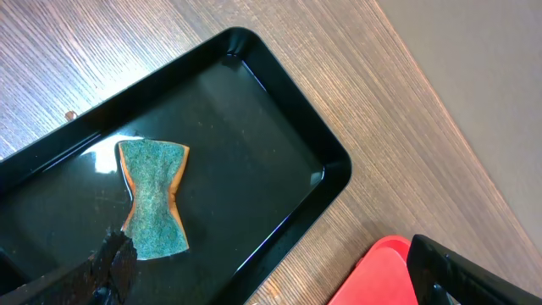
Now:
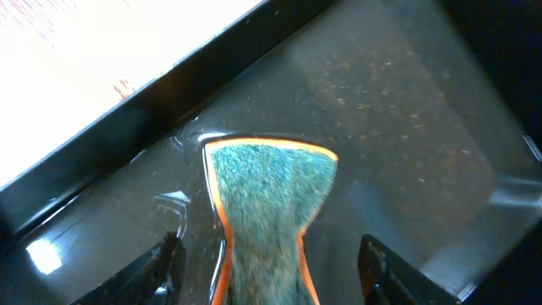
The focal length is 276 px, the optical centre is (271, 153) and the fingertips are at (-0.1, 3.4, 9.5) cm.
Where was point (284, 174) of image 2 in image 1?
[158, 153]
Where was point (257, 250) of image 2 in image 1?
[142, 187]
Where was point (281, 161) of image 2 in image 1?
[157, 147]
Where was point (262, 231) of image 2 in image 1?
[145, 178]
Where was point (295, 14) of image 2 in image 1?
[168, 81]
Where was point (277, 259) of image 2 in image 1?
[153, 192]
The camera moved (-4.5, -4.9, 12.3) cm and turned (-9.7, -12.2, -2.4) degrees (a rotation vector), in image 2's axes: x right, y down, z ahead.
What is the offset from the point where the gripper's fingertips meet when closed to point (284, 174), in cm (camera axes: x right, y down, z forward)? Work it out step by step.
Match in image 1: (158, 153)
Lens distortion: small
With the camera's turn undone = (158, 153) rotated by (9.7, 12.2, 2.4) degrees = (222, 104)
Shift in y = 104 - 174 = -70 px
Pixels from centre = 104 - 153 = -49 px
Depth = (focal length * move down - pixels from centre * move ahead) / shift = (276 * (-4.9) - (-49) * 12.3) / (-70) = (-1352.4 - (-602.7)) / (-70) = -749.7 / (-70) = 10.7 cm
Right of the camera = (x - centre x) * depth / focal length = (284 - 271) * 10.7 / 276 = 0.5 cm
Down from the camera = (y - centre y) * depth / focal length = (174 - 153) * 10.7 / 276 = 0.8 cm
Offset = (right, down, depth) - fingertips = (0.5, 0.8, 10.7) - (-0.1, 3.4, 9.5) = (0.6, -2.6, 1.2) cm
Between the fingers? no
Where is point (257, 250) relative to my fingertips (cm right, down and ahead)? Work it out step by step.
Match in image 1: (142, 187)
Lens distortion: small
With the camera's turn undone = (142, 187) rotated by (9.7, 12.2, 2.4) degrees = (208, 135)
Shift in y = 135 - 250 = -115 px
Pixels from centre = 135 - 153 = -18 px
Depth = (focal length * move down - pixels from centre * move ahead) / shift = (276 * (-4.9) - (-18) * 12.3) / (-115) = (-1352.4 - (-221.4)) / (-115) = -1131 / (-115) = 9.8 cm
Right of the camera = (x - centre x) * depth / focal length = (257 - 271) * 9.8 / 276 = -0.5 cm
Down from the camera = (y - centre y) * depth / focal length = (250 - 153) * 9.8 / 276 = 3.4 cm
Offset = (right, down, depth) - fingertips = (-0.5, 3.4, 9.8) - (-0.1, 3.4, 9.5) = (-0.4, 0.0, 0.3) cm
Between the fingers? yes
